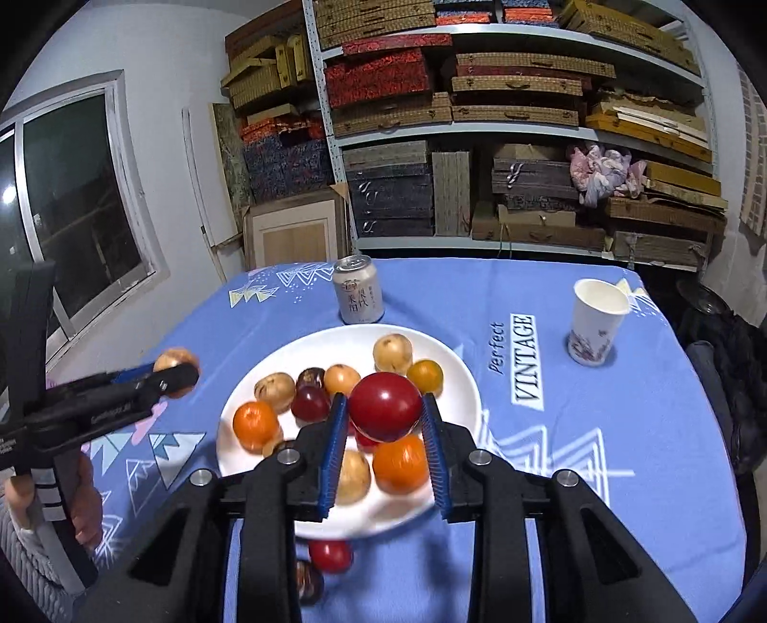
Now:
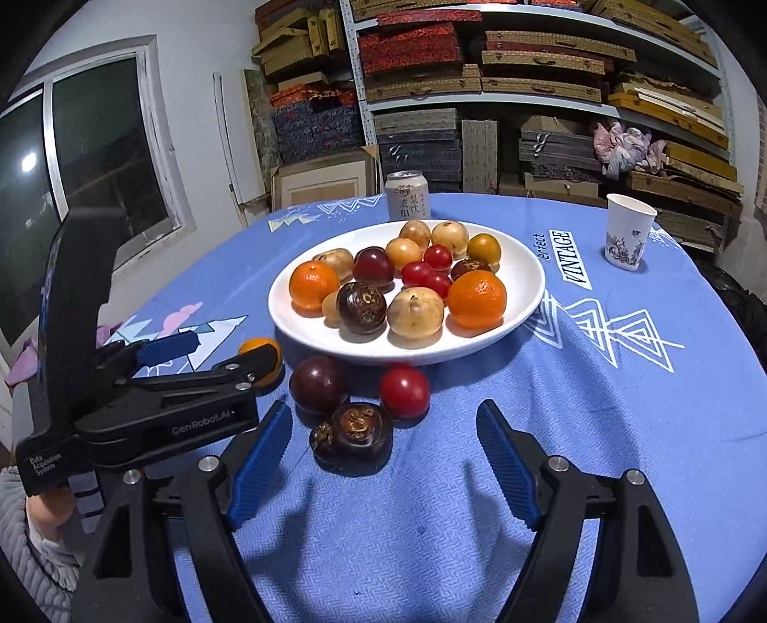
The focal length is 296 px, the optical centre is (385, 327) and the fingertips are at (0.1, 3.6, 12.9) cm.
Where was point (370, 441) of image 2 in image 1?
[302, 591]
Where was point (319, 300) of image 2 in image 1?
[261, 443]
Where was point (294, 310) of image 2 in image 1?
[239, 446]
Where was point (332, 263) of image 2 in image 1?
[272, 396]
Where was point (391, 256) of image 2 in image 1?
[329, 386]
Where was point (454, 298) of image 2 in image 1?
[378, 465]
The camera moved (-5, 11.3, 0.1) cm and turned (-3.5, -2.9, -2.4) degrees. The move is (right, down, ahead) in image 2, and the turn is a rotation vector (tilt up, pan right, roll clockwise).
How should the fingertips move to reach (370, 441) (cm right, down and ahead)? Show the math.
Match in image 1: (302, 591)
Lens distortion: too large to triangulate
Depth: about 15.0 cm
Right of the camera: about -0.8 cm
Down from the camera: about 6.1 cm
Offset = (right, down, depth) - fingertips = (-0.8, 6.1, 15.0) - (0.1, 3.6, 12.9) = (-0.9, 2.5, 2.1) cm
Would the fingertips close on that exact spot? no
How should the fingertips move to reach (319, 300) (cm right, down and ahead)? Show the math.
Match in image 1: (261, 443)
Lens distortion: too large to triangulate
Depth: about 25.8 cm
Right of the camera: about -5.9 cm
Down from the camera: about -2.4 cm
Offset = (right, down, depth) - fingertips = (-5.9, -2.4, 25.8) - (0.1, 3.6, 12.9) = (-6.0, -6.0, 12.9) cm
Would the fingertips close on that exact spot? no
